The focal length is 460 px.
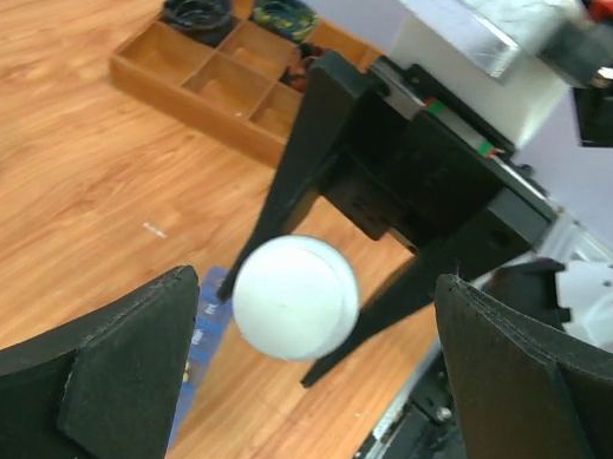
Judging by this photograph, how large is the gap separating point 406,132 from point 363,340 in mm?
91

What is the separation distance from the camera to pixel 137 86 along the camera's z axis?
0.544 meters

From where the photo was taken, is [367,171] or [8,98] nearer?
[367,171]

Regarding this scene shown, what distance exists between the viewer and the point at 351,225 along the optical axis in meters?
0.559

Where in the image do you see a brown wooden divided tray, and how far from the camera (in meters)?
(225, 70), 0.588 meters

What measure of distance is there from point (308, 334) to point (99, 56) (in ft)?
1.832

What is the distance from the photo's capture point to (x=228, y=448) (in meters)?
0.397

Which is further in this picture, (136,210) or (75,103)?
(75,103)

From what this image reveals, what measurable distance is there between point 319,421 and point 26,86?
0.486 metres

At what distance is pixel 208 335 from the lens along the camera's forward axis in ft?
1.374

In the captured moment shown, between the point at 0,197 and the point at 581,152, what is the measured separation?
2.333 feet

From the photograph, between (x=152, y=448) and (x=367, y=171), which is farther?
(x=367, y=171)

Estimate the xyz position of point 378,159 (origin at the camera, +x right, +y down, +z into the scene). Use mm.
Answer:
(32, -31, 203)

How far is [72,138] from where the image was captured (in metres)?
0.508

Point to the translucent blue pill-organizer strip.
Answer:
(202, 320)

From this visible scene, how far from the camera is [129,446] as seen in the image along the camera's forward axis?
100 millimetres

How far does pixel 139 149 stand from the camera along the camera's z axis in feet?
1.727

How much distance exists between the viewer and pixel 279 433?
41.5 centimetres

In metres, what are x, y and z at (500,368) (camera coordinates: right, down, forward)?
(0.039, 0.028, 0.093)
